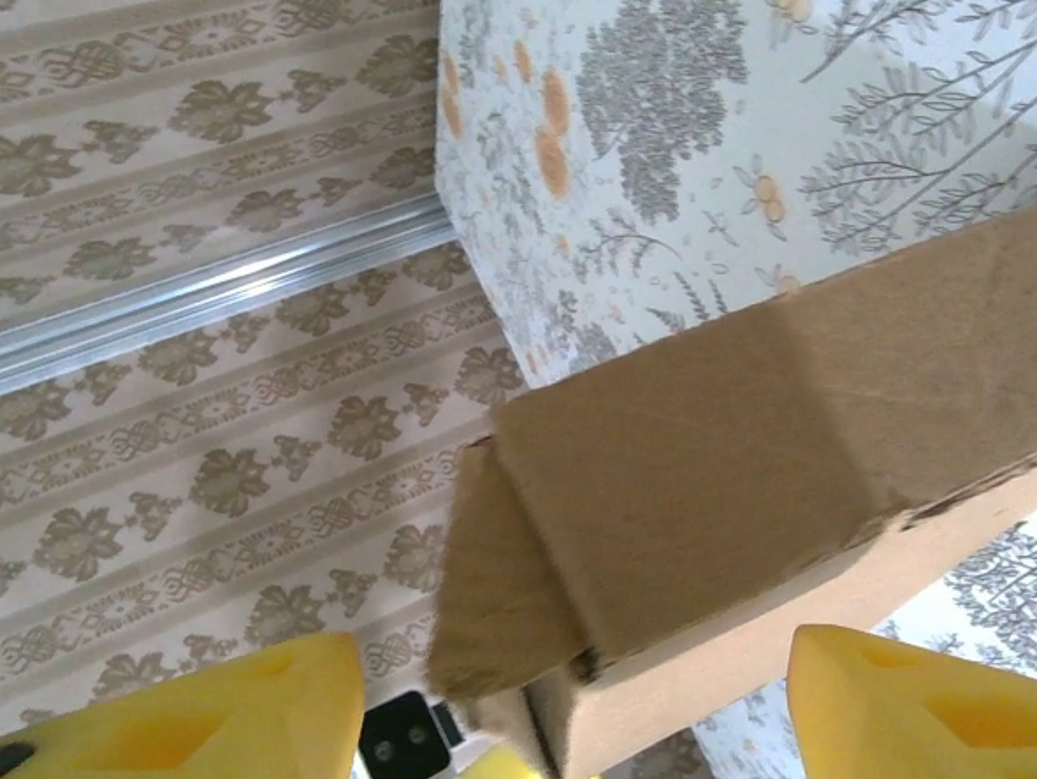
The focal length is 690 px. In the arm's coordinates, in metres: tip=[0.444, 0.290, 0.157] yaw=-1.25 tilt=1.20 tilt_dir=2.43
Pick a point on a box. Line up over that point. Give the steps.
Box: pixel (790, 421)
Where the gripper would land: (576, 662)
Error right in the picture ≈ -0.014 m, after correcting for the viewing angle (in raw pixels, the point is right of the landing spot)
Error up in the picture ≈ 0.015 m
Picture right, in the arm's axes = (cos(yaw), sin(yaw)) = (cos(-1.25), sin(-1.25)) = (0.315, -0.949)
Picture up, in the arm's axes = (-sin(yaw), cos(yaw)) = (0.949, 0.315)
Move = error right × picture right + error up × picture up = -0.014 × (0.315, -0.949) + 0.015 × (0.949, 0.315) = (0.010, 0.018) m
New position = tip + move = (0.444, 0.290) + (0.010, 0.018) = (0.454, 0.308) m
Length of the move = √(0.010² + 0.018²) = 0.021 m
Lined up to begin with (within 0.02 m)? 0.021 ≥ 0.02, so no
